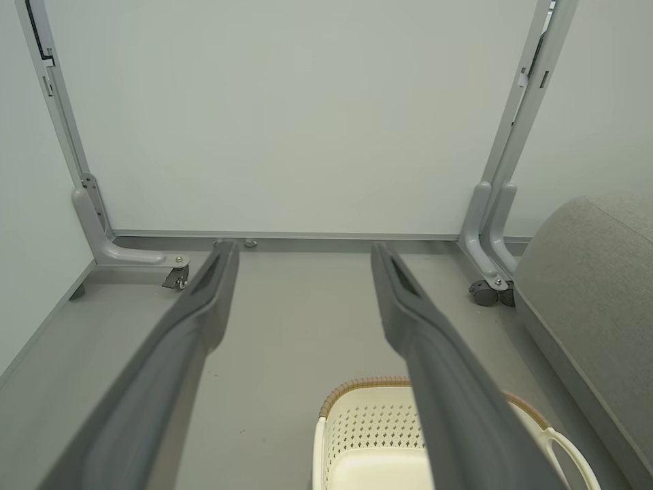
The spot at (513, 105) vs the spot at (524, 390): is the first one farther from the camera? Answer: yes
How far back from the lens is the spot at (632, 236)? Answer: 51.5 centimeters
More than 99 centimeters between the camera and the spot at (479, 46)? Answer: no
